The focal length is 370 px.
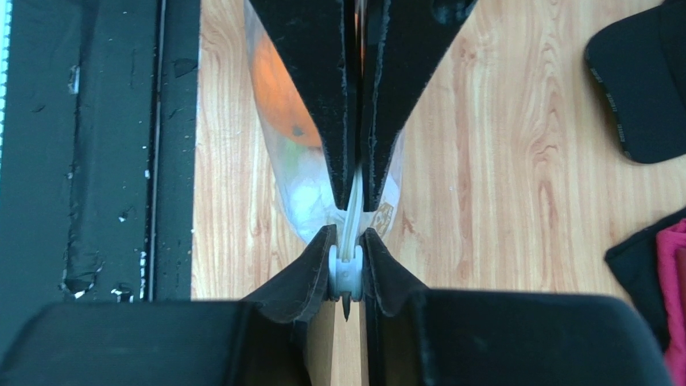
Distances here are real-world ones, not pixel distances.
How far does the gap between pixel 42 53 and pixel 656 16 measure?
62.4 centimetres

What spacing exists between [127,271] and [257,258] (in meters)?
0.112

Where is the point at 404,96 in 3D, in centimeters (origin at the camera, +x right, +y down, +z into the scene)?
(1.4, -2.1, 8.1)

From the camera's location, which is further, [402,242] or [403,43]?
[402,242]

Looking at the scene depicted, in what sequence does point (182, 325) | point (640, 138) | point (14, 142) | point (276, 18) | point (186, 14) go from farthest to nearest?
point (640, 138) → point (186, 14) → point (14, 142) → point (276, 18) → point (182, 325)

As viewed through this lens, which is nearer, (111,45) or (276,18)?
(276,18)

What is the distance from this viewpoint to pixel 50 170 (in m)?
0.317

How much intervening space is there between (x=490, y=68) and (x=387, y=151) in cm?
35.6

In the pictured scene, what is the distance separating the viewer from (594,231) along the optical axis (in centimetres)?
40.0

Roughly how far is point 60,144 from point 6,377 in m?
0.367

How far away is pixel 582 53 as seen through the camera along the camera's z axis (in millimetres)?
418

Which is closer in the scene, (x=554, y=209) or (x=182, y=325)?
(x=182, y=325)

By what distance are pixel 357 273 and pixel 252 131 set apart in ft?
0.888

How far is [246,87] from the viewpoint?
35.5 centimetres

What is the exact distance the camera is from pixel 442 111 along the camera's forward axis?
385 millimetres

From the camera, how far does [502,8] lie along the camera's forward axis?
407mm

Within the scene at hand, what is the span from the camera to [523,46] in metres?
0.407

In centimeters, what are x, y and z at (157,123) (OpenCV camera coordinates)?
(-17.6, -6.5, 35.0)

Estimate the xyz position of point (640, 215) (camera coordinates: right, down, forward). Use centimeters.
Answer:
(33.5, 2.6, 41.1)

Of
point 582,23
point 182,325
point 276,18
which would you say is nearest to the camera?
point 182,325

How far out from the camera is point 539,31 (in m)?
0.412

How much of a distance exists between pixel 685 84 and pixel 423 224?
0.311 meters

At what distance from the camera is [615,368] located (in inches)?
1.18
